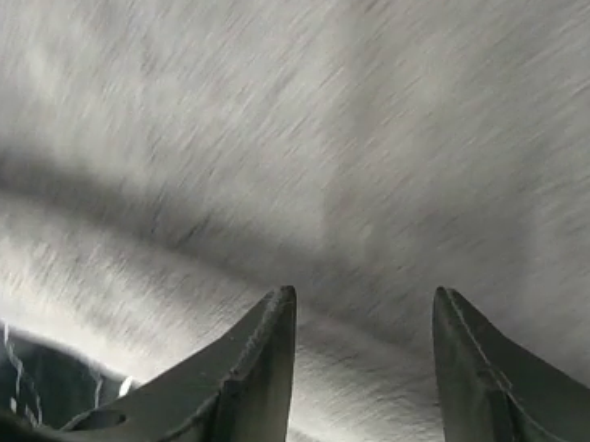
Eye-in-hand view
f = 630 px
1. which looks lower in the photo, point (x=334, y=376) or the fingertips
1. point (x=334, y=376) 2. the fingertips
1
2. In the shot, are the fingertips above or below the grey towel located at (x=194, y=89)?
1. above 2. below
2
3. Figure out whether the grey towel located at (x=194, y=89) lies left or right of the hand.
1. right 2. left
2
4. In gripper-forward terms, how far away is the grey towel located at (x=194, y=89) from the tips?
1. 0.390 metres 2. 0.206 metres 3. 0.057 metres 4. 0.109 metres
3
